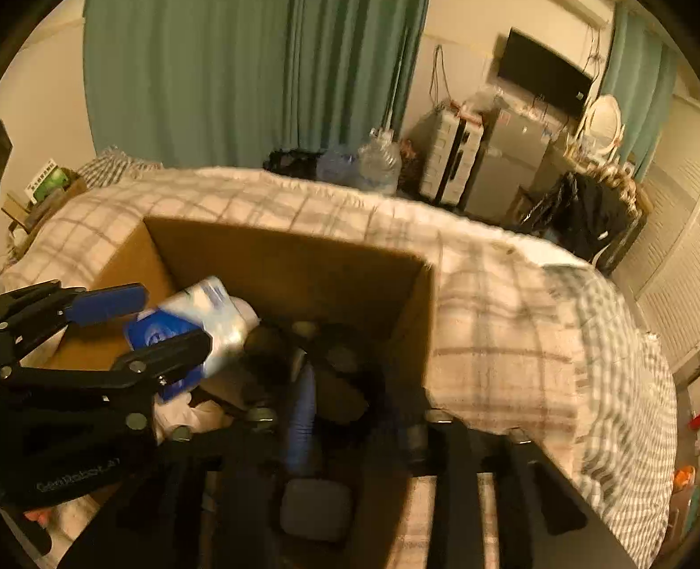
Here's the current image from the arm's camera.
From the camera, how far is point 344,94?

169.1 centimeters.

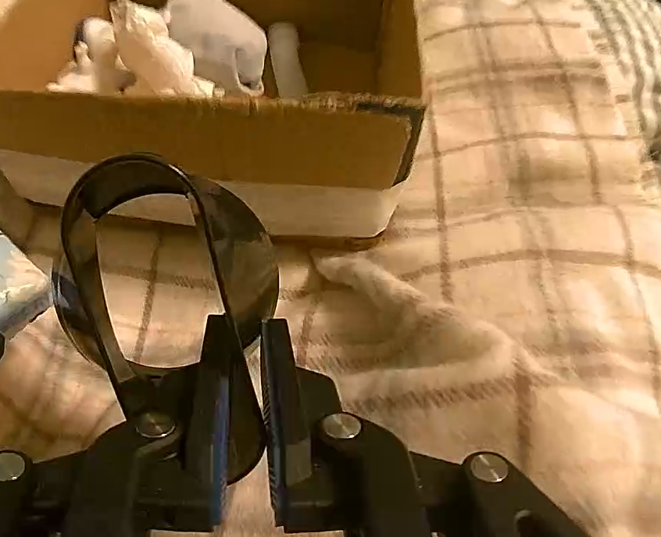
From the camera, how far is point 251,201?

22.1 centimeters.

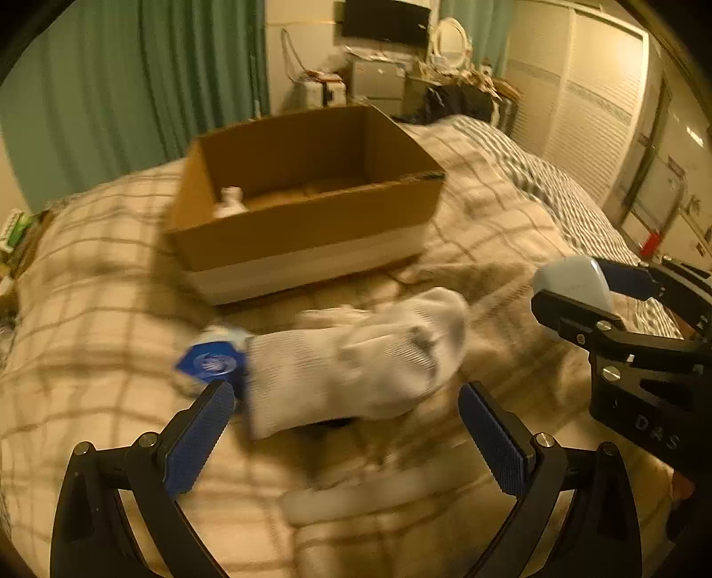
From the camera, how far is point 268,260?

20.2 centimeters.

